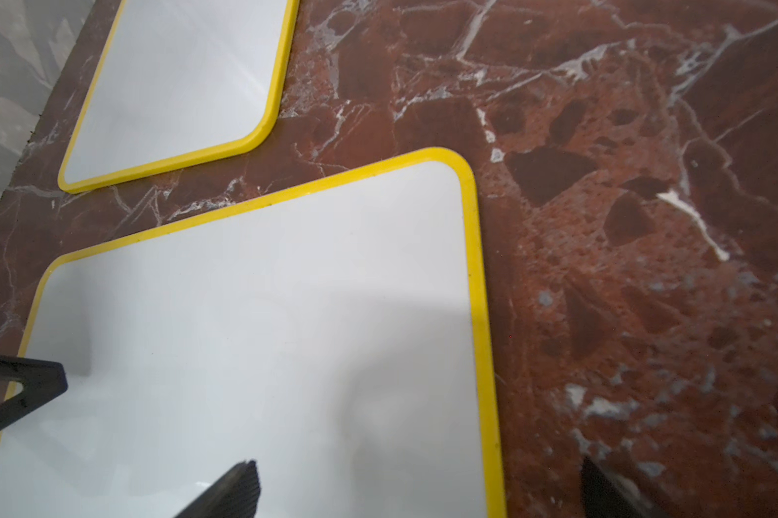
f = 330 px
### Which direction, left or right, aligns the end effector with the whiteboard seen at (x=183, y=98)? Return JSON.
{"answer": "left"}

### How far forward until the jaws are level with the whiteboard seen at (x=183, y=98) (cm)? No need to be exact. Return JSON.
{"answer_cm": 19}

### In the gripper's own frame, where vertically is the whiteboard seen at (x=183, y=98) compared with the gripper's line of pointing (cm)? No need to be exact. Return JSON. Positive means down.
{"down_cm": -9}

